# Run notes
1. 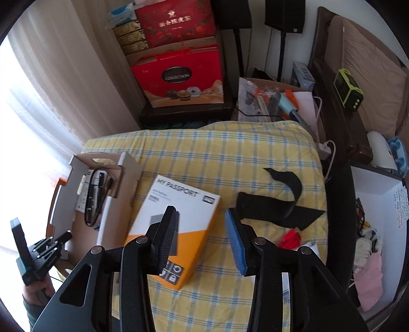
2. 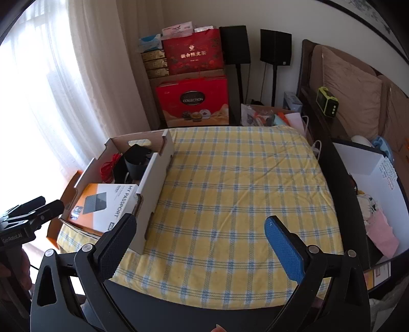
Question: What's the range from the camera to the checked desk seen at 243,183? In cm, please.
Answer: 28.6

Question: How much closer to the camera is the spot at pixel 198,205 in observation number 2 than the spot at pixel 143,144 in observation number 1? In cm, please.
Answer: 5.4

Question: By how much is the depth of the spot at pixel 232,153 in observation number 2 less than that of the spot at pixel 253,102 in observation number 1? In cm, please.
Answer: 19.4

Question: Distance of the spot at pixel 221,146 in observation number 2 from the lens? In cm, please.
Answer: 37.0

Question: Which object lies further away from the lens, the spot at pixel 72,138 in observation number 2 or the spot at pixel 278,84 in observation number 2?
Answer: spot at pixel 278,84 in observation number 2

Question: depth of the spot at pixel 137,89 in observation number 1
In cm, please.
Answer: 62.4

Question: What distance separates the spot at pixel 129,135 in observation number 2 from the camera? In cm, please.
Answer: 35.9

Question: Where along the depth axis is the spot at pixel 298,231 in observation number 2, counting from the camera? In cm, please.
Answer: 20.4

